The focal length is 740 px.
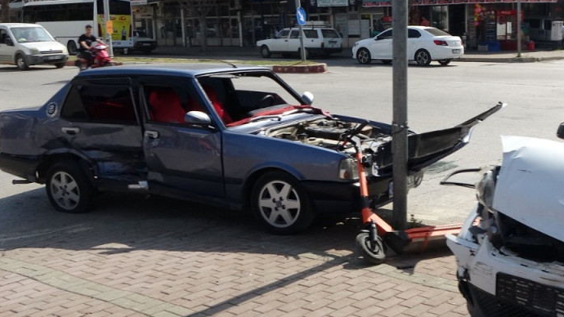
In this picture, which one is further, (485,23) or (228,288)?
(485,23)

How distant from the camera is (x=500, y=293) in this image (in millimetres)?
3598

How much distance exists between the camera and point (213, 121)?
6825 mm

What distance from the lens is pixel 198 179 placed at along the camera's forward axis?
696 cm

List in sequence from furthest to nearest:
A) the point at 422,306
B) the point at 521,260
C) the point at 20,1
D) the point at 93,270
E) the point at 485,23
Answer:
the point at 20,1 > the point at 485,23 > the point at 93,270 > the point at 422,306 > the point at 521,260

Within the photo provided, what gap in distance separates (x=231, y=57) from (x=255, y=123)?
111 ft

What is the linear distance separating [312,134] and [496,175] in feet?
10.4

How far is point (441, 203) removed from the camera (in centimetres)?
752

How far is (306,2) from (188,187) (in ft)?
131

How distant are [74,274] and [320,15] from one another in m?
41.7

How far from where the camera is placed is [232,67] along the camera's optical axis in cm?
770

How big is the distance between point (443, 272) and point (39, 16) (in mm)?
44120

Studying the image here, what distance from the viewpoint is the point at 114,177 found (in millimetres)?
7616

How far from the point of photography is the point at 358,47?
3153cm

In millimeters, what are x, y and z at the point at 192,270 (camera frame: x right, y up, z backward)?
(-662, -842, -5764)

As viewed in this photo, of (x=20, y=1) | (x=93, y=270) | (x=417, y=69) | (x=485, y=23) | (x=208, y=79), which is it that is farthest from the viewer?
(x=20, y=1)

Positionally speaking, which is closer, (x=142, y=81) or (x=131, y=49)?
(x=142, y=81)

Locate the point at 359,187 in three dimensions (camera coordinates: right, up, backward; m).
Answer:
(0.64, -0.24, -6.15)

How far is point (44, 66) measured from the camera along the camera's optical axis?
33101mm

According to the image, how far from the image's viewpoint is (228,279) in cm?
551

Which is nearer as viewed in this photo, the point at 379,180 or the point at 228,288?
the point at 228,288

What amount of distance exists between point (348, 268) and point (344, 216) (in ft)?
3.03

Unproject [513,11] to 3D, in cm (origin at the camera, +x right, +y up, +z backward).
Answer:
(1232, 782, -3810)
